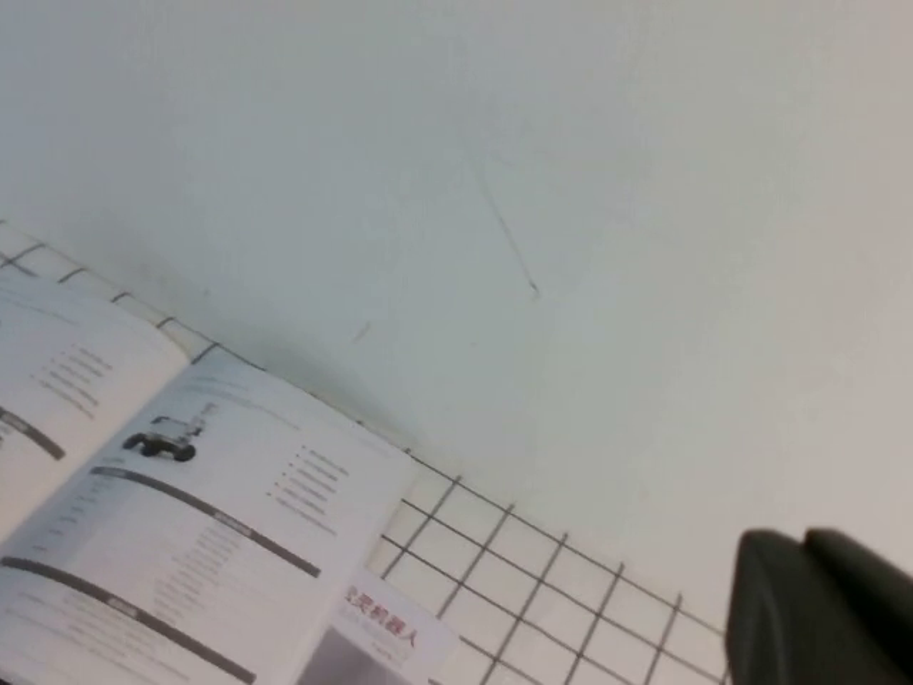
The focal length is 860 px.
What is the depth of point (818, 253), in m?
0.479
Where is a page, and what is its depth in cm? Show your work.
Location: (181, 564)
Edge pixels: (67, 486), (323, 631)
Size in the image = √((323 − 67)² + (631 − 486)²) = 294 px
Physical size ≈ 20.3 cm
Depth = focal length × physical size ÷ size in the image = 860 × 20.3 ÷ 294 = 59.4 cm
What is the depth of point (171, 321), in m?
0.746
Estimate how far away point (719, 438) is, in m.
0.576
